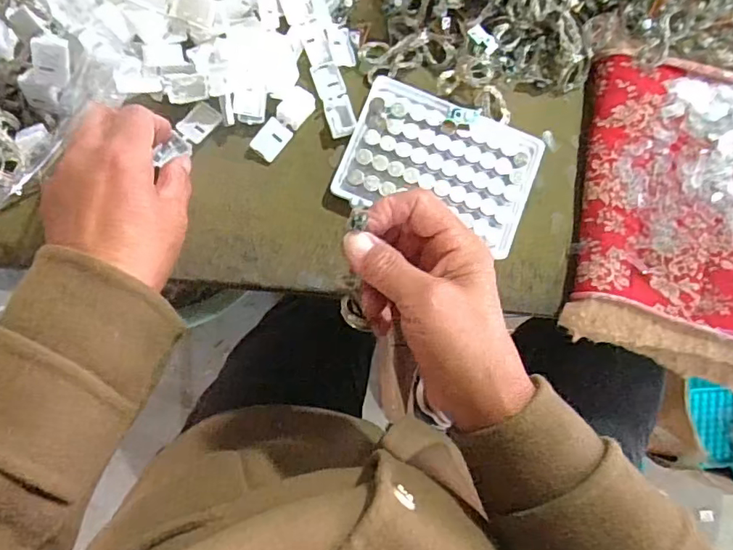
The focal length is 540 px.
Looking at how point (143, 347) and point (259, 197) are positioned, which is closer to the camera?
point (143, 347)

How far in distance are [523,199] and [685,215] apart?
11.7cm

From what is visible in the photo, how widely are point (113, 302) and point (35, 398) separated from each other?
2.14 inches

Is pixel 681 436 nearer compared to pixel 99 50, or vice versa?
pixel 99 50

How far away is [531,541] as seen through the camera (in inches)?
10.57

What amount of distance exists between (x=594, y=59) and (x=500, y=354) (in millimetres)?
255

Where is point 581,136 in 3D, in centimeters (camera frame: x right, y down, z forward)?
(16.0, -10.3, 39.8)

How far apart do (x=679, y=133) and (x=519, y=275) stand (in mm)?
155

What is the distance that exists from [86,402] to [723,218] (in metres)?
0.42

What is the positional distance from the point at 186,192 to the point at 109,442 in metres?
0.15

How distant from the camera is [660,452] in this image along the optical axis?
0.83 m

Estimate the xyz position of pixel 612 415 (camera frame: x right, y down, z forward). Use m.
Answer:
(0.205, 0.117, 0.447)

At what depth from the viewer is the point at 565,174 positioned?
1.286 feet

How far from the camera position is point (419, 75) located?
39.4 cm

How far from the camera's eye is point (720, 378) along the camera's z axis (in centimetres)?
38.0

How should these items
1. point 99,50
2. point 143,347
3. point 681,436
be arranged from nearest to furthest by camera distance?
point 143,347
point 99,50
point 681,436

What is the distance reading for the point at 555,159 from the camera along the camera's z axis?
1.296 feet

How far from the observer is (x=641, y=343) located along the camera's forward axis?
0.36 m

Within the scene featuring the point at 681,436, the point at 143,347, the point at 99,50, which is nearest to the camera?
the point at 143,347

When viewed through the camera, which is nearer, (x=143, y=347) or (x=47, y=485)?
(x=47, y=485)

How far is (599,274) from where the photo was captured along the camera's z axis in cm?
36.2

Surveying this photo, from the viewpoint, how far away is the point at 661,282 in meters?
0.37

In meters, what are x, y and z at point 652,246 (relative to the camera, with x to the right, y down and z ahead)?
(0.199, -0.020, 0.373)
